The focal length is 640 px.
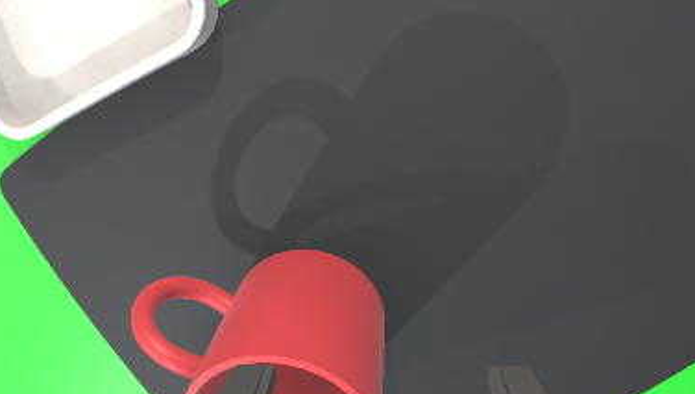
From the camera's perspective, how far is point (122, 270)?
0.318 m

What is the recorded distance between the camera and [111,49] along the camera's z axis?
10.98 inches

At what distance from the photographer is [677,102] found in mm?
270

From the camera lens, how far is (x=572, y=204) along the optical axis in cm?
28.9

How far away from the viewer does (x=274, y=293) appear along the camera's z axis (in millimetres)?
263
